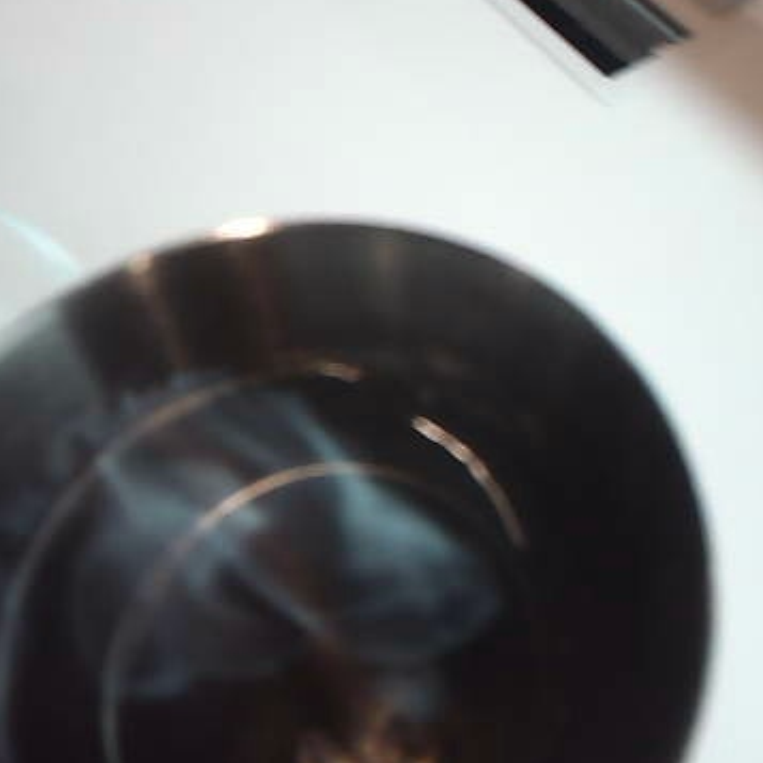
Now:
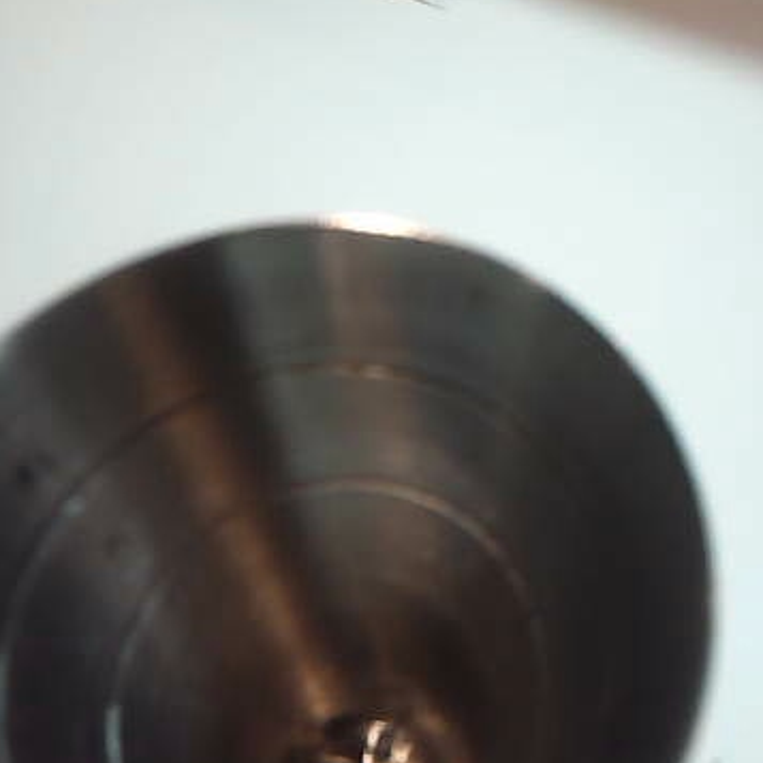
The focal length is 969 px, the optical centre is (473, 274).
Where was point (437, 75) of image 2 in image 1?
[590, 203]
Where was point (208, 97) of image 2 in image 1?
[365, 185]
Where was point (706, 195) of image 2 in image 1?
out of view
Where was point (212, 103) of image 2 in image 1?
[369, 195]
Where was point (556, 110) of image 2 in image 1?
[701, 281]
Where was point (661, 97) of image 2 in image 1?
out of view
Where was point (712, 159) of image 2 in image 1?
out of view
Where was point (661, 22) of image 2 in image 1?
out of view
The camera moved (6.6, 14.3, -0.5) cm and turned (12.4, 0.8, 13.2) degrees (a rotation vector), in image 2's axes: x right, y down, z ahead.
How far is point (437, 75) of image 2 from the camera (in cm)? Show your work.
Match in image 1: (590, 203)
Lens distortion: small
Corrected for the turn = (590, 203) rotated by (-12.4, -0.8, -13.2) degrees = (582, 388)
Disparity in y = 388 - 75 = 313 px
Pixels from centre = 388 - 274 = 114 px
Depth = (focal length × move down - pixels from centre × move ahead) / disparity = (969 × 14.3 - 114 × (-0.5)) / 313 = (13856.7 - (-57)) / 313 = 13913.7 / 313 = 44.5 cm
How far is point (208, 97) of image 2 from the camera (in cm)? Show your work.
Match in image 1: (365, 185)
Lens distortion: small
Corrected for the turn = (365, 185) rotated by (-12.4, -0.8, -13.2) degrees = (357, 423)
Disparity in y = 423 - 97 = 326 px
Pixels from centre = 423 - 274 = 149 px
Depth = (focal length × move down - pixels from centre × move ahead) / disparity = (969 × 14.3 - 149 × (-0.5)) / 326 = (13856.7 - (-74.5)) / 326 = 13931.2 / 326 = 42.7 cm
